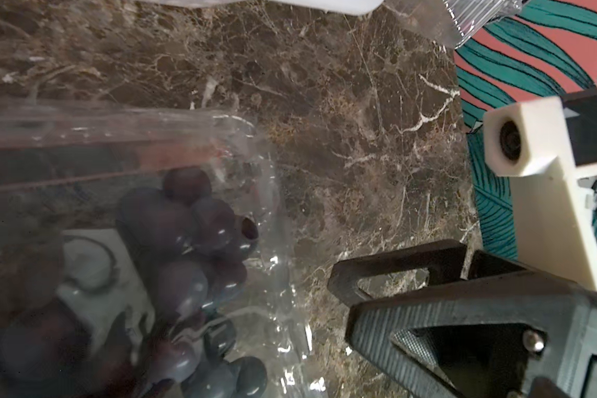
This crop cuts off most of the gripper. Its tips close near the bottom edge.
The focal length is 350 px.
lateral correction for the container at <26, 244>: Left.
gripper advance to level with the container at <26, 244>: 54 mm.
